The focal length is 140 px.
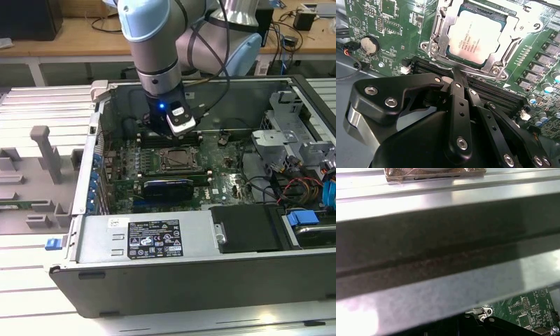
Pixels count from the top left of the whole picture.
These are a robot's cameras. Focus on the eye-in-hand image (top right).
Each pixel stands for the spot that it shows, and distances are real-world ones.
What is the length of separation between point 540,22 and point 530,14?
12 millimetres

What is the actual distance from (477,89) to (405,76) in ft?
0.324

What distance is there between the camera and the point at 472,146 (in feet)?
0.250

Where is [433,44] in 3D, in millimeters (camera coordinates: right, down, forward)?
(-15, -41, 147)

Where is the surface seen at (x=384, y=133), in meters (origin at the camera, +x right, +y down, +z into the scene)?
(-0.030, 0.024, 0.066)

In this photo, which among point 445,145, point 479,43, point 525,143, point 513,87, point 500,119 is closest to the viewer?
point 445,145

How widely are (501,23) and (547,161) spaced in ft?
0.355

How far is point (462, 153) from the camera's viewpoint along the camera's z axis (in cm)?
6.2

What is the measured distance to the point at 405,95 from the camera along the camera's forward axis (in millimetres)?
86

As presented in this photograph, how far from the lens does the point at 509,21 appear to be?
119mm

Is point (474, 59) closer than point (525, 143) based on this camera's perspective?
No

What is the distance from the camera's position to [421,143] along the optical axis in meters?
0.064

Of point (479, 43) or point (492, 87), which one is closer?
point (479, 43)

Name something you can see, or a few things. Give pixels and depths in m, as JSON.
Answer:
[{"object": "green motherboard", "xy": [385, 21], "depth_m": 0.152}, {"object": "thin metal lever", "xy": [476, 73], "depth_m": 0.159}, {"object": "metal-framed socket", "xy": [441, 24], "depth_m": 0.134}]

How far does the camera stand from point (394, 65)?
18.2cm

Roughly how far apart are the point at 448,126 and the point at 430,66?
100 mm

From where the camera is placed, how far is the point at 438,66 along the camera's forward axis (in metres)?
0.162

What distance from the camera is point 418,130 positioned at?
7.0cm
